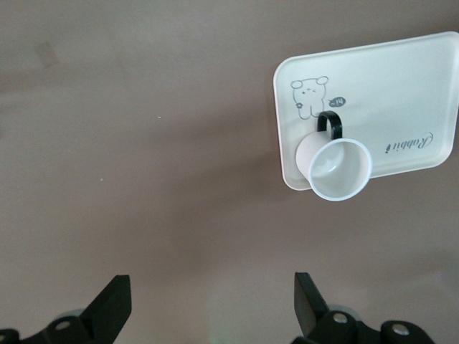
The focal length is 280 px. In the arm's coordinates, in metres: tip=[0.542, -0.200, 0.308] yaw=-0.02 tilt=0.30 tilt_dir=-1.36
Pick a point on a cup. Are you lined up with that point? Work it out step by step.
Cup: pixel (335, 164)
Where the gripper would land: (211, 143)
Error right in the image ~ 0.213 m
Error up in the image ~ -0.045 m
Image right, in the arm's axes = (cos(yaw), sin(yaw)) = (cos(-0.02), sin(-0.02)) = (1.000, -0.020)
Image up, in the arm's axes = (-sin(yaw), cos(yaw)) = (0.020, 1.000)
Move = error right * image right + error up * image up = 0.213 * (1.000, -0.020) + (-0.045) * (0.020, 1.000) = (0.212, -0.049) m
Goal = tip + move = (0.542, -0.200) + (0.212, -0.049) = (0.754, -0.249) m
Length of the move = sqrt(0.212**2 + (-0.049)**2) = 0.218 m
Lined up (within 0.02 m)? 0.218 >= 0.02, so no
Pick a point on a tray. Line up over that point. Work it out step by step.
Tray: pixel (392, 91)
Where the gripper would land: (211, 143)
Error right in the image ~ 0.301 m
Error up in the image ~ 0.075 m
Image right, in the arm's axes = (cos(yaw), sin(yaw)) = (cos(-0.02), sin(-0.02)) = (1.000, -0.020)
Image up, in the arm's axes = (-sin(yaw), cos(yaw)) = (0.020, 1.000)
Move = error right * image right + error up * image up = 0.301 * (1.000, -0.020) + 0.075 * (0.020, 1.000) = (0.302, 0.069) m
Goal = tip + move = (0.542, -0.200) + (0.302, 0.069) = (0.844, -0.131) m
Length of the move = sqrt(0.302**2 + 0.069**2) = 0.310 m
Lined up to begin with (within 0.02 m)? 0.310 >= 0.02, so no
